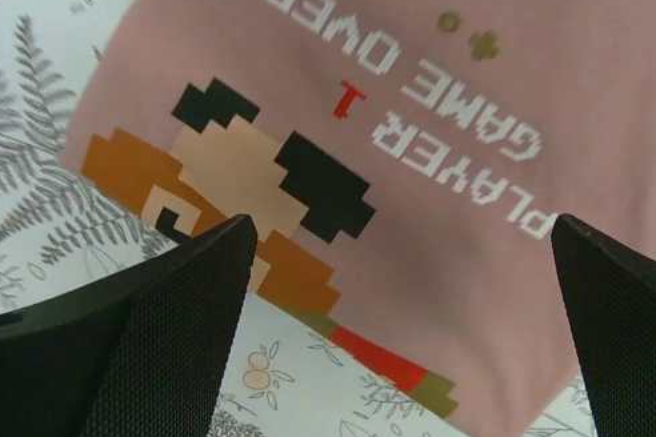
The distance separating the pink cloth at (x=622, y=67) from the fingertips is 10 cm.
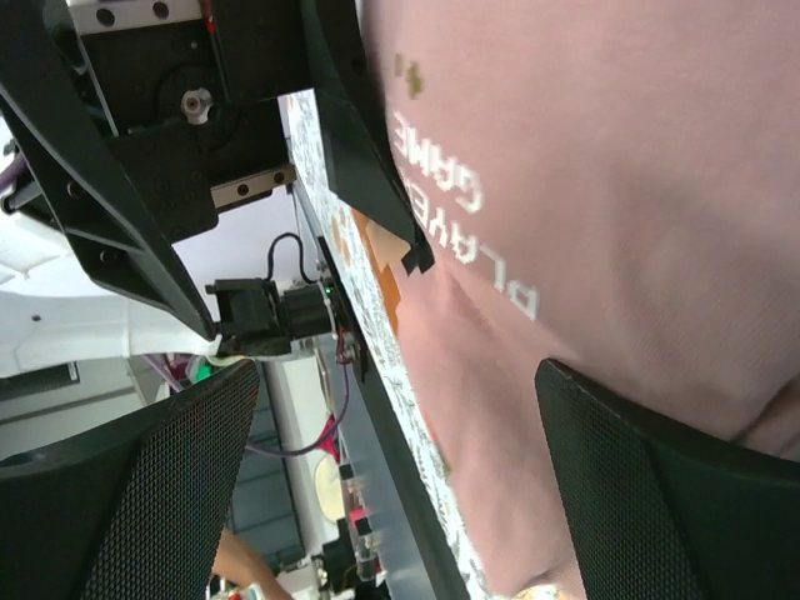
The distance separating the pink t-shirt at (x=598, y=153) from the fingertips is 8 cm.
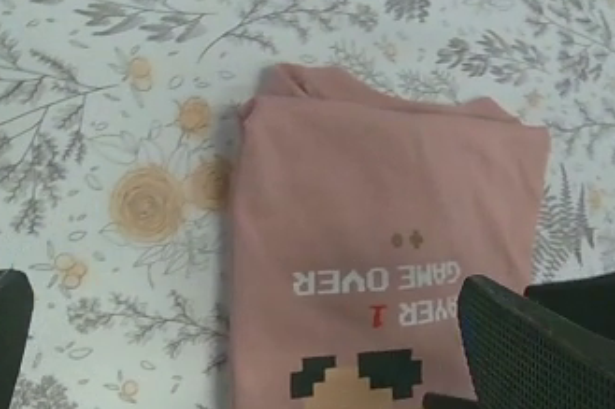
The distance separating the pink cloth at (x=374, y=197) from the fingertips is 28 cm.
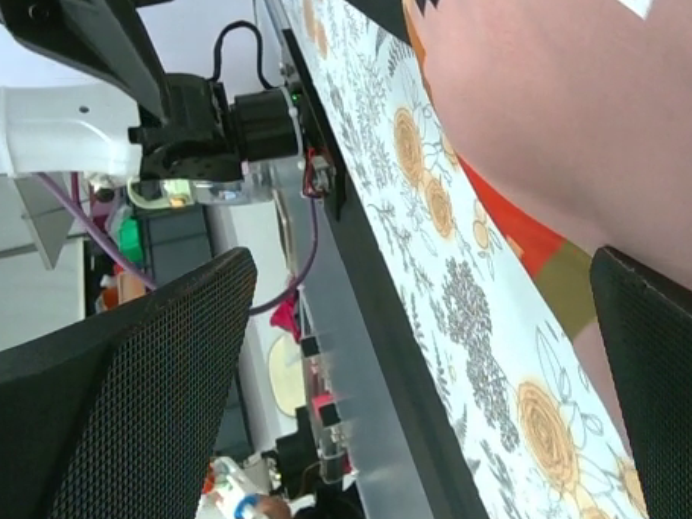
The distance separating the pink t-shirt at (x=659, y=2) from the fingertips is 8 cm.
